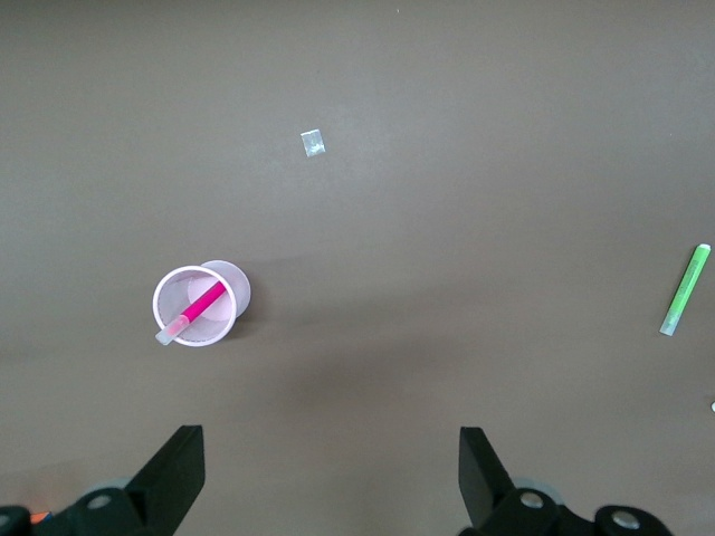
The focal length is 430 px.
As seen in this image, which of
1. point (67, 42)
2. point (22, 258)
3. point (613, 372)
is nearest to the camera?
point (67, 42)

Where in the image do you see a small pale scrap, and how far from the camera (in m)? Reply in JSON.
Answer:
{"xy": [313, 143], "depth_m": 0.539}

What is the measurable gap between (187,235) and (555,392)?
54.3cm

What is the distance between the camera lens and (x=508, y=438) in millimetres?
613

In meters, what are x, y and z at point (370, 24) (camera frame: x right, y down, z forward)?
(0.011, -0.301, 0.520)

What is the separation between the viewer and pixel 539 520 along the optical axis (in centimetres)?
9.7

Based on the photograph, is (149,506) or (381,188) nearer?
(149,506)

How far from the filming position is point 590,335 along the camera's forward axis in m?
0.594

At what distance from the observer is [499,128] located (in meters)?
0.545

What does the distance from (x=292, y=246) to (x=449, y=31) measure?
12.91 inches

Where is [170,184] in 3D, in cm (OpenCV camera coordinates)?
(-23.9, -11.0, 54.0)

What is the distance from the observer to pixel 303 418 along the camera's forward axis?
1.955 feet

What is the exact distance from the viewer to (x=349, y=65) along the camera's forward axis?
0.526 metres

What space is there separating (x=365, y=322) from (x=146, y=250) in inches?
11.70

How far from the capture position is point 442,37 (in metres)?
0.526

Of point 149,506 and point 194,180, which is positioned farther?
point 194,180

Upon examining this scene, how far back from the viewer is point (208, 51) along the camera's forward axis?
1.698ft

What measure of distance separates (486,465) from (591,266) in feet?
1.757
